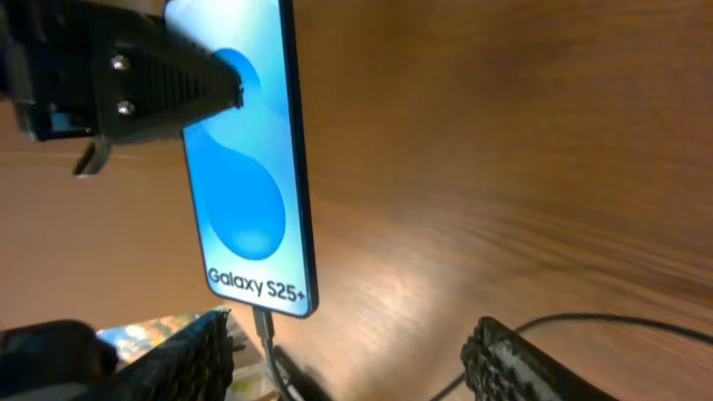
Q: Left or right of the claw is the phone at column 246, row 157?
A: Left
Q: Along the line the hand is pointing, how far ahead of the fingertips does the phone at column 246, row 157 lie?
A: 9.9 cm
